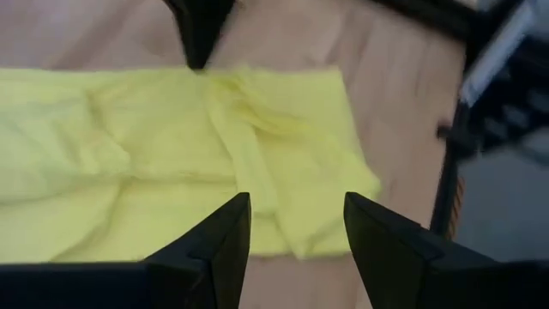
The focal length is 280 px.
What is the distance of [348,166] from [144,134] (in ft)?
0.773

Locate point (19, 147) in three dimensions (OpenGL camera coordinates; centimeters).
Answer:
(-26.4, 1.1, -28.1)

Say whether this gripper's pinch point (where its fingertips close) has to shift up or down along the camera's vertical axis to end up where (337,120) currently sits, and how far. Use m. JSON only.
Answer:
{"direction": "up", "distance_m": 0.066}

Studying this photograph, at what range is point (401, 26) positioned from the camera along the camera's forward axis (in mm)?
438

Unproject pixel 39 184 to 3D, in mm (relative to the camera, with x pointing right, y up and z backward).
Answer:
(-235, -26, -271)

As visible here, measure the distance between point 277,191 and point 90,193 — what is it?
0.620 feet

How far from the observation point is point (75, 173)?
280 mm

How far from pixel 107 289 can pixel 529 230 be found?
1.703 meters

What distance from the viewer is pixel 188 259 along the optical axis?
2.24 inches

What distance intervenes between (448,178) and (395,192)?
0.077 metres

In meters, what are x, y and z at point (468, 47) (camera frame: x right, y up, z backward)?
(0.304, 0.174, -0.435)

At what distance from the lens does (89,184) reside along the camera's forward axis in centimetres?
27.9

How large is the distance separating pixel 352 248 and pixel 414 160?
11.55 inches

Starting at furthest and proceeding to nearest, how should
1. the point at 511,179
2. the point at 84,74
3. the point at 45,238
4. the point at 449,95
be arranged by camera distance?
the point at 511,179 > the point at 449,95 > the point at 84,74 > the point at 45,238

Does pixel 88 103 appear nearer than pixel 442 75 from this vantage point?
Yes

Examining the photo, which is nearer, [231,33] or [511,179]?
[231,33]

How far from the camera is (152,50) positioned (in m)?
0.350

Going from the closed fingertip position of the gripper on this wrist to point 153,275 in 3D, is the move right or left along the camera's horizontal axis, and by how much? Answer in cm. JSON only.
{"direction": "left", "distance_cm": 2.6}

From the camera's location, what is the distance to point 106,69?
0.329 meters

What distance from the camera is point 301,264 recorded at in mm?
282

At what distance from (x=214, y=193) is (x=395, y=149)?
0.228m

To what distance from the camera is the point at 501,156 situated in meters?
1.362

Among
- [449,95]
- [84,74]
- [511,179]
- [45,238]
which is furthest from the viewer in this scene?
[511,179]

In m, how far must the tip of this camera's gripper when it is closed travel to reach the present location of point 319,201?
0.201

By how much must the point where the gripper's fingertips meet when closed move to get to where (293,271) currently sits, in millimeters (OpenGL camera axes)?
(7, -96, -169)

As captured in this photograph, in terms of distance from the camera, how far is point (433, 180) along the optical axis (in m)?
0.343

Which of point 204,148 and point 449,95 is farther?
point 449,95
